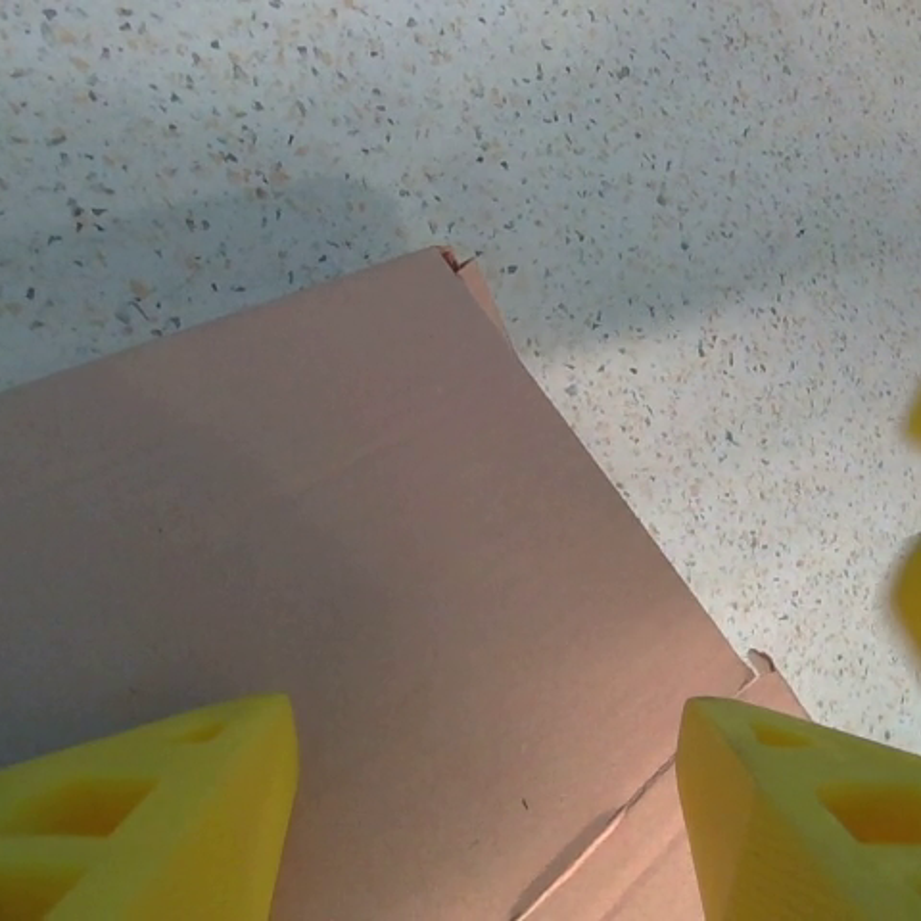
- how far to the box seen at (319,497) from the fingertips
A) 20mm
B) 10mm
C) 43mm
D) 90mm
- C)
